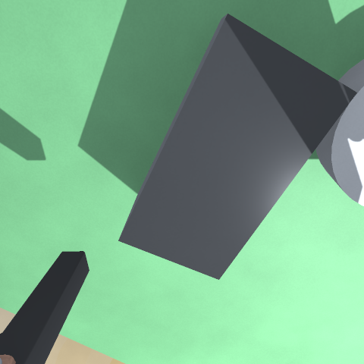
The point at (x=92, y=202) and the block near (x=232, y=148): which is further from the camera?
The point at (x=92, y=202).
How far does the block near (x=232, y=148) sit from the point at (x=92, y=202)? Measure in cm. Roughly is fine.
8 cm.
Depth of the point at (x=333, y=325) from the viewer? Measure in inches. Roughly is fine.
7 in.
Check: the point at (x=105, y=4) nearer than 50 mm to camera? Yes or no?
No.
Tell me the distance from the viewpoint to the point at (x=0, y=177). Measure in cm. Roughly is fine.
14 cm.
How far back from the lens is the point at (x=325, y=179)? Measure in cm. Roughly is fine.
13 cm.
